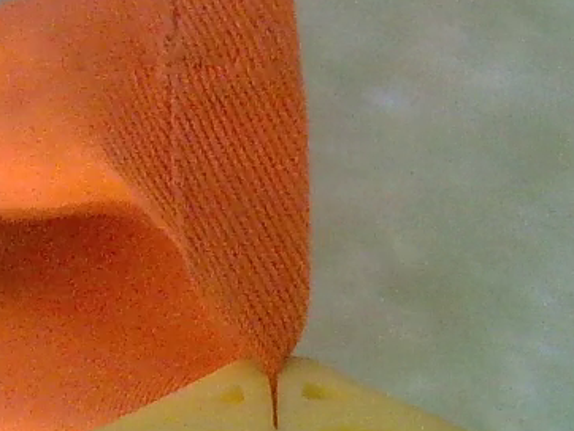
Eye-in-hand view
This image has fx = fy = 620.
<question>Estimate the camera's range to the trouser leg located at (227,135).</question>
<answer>It's 4.6 in away.</answer>
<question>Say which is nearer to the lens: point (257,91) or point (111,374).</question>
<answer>point (257,91)</answer>
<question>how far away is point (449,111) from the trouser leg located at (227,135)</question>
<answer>5.4 in or so.</answer>
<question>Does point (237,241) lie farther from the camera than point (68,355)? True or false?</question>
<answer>false</answer>
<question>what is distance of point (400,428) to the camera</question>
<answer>Estimated at 2.9 in.</answer>
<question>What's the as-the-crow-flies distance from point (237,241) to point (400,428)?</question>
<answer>Straight line: 1.9 in.</answer>
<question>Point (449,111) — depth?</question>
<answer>That's 9.1 in.</answer>
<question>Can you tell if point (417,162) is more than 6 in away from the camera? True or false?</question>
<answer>true</answer>
